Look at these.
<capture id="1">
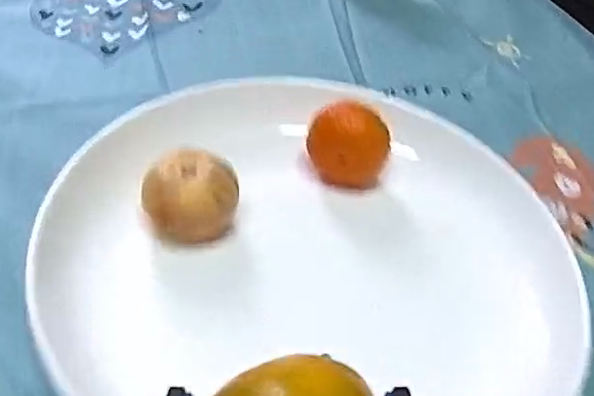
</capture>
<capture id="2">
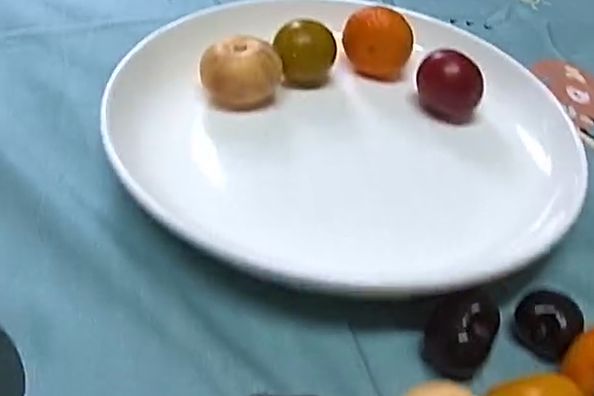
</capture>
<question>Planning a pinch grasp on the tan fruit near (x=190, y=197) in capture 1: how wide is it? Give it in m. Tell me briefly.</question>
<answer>Roughly 0.05 m.</answer>
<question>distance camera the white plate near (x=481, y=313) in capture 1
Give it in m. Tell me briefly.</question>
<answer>0.28 m from the camera.</answer>
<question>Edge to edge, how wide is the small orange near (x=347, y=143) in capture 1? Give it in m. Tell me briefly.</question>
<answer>0.05 m or so.</answer>
